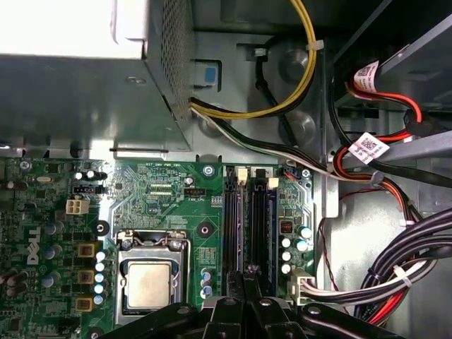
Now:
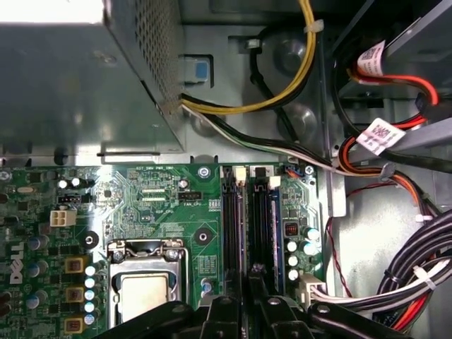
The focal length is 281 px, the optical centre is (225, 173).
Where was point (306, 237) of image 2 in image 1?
[300, 235]
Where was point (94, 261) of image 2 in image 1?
[104, 248]
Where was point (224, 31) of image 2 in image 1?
[233, 39]
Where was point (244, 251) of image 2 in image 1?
[242, 245]
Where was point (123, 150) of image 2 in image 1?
[134, 147]
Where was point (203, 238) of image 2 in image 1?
[204, 231]
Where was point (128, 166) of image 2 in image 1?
[139, 161]
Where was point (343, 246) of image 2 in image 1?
[333, 245]
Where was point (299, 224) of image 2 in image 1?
[293, 222]
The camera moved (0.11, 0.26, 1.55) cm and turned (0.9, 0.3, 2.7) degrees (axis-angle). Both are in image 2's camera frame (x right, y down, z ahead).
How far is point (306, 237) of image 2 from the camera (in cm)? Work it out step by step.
Same point in image 1: (300, 235)
Lens distortion: small
Without the rotation = (300, 235) rotated by (-0.9, -0.3, -2.7) degrees = (302, 236)
Disparity in x = 302 - 306 = -4 px, too small to triangulate
Depth by eye ≈ 18.6 cm
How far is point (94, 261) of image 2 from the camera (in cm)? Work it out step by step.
Same point in image 1: (104, 248)
Lens distortion: small
Without the rotation = (104, 248) rotated by (-0.9, -0.3, -2.7) degrees = (106, 259)
Disparity in x = 106 - 94 = 12 px
Pixels from centre = 106 - 225 = -119 px
Depth = (focal length × move right - pixels from centre × move ahead) / disparity = (281 × 0.11 - (-119) × 1.55) / 12 = (30.91 - (-184.45)) / 12 = 215.36 / 12 = 17.9 cm
